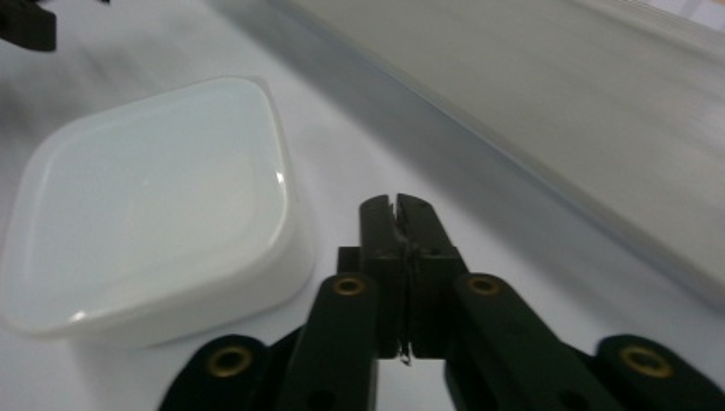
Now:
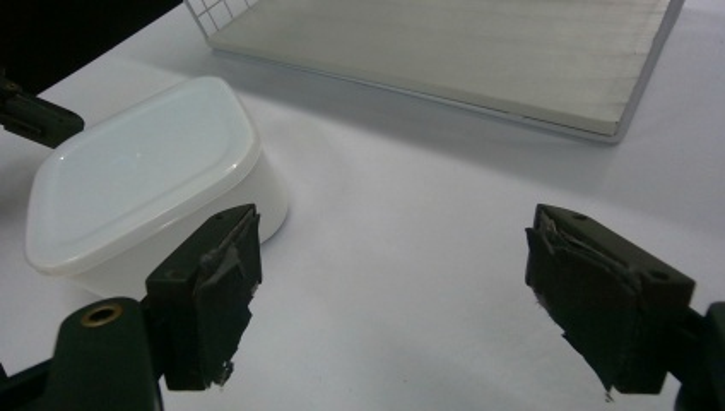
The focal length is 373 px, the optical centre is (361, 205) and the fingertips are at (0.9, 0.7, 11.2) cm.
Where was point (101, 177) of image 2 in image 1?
[95, 204]
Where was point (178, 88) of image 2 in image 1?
[205, 86]
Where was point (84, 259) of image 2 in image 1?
[74, 326]
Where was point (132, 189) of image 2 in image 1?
[128, 237]
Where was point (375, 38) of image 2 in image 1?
[461, 46]
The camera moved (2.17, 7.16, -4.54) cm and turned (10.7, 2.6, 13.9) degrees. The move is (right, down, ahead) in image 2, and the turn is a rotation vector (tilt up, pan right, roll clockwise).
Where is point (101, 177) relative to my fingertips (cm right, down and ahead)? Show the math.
Same point in image 1: (95, 204)
Lens distortion: small
With the camera's turn undone = (95, 204) rotated by (-10.7, -2.6, -13.9) degrees = (76, 346)
Parallax in y = 346 − 177 = 169 px
Pixels from centre = 346 − 205 = 141 px
Depth = (focal length × move down − pixels from centre × move ahead) ÷ parallax = (373 × 7.16 − 141 × (-4.54)) ÷ 169 = (2670.68 − (-640.14)) ÷ 169 = 3310.82 ÷ 169 = 19.6 cm
Right of the camera = (x − centre x) × depth ÷ focal length = (101 − 361) × 19.6 ÷ 373 = -13.7 cm
Down from the camera = (y − centre y) × depth ÷ focal length = (177 − 205) × 19.6 ÷ 373 = -1.5 cm
From the fingertips = (right, down, depth) − fingertips = (-13.7, -1.5, 19.6) − (0.9, 0.7, 11.2) = (-14.6, -2.2, 8.4) cm
Between the fingers? no
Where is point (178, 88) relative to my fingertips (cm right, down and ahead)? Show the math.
Same point in image 1: (205, 86)
Lens distortion: small
With the camera's turn undone = (205, 86) rotated by (-10.7, -2.6, -13.9) degrees = (174, 199)
Parallax in y = 199 − 88 = 111 px
Pixels from centre = 199 − 205 = -6 px
Depth = (focal length × move down − pixels from centre × move ahead) ÷ parallax = (373 × 7.16 − (-6) × (-4.54)) ÷ 111 = (2670.68 − 27.24) ÷ 111 = 2643.44 ÷ 111 = 23.8 cm
Right of the camera = (x − centre x) × depth ÷ focal length = (178 − 361) × 23.8 ÷ 373 = -11.7 cm
Down from the camera = (y − centre y) × depth ÷ focal length = (88 − 205) × 23.8 ÷ 373 = -7.5 cm
From the fingertips = (right, down, depth) − fingertips = (-11.7, -7.5, 23.8) − (0.9, 0.7, 11.2) = (-12.6, -8.2, 12.6) cm
Between the fingers? no
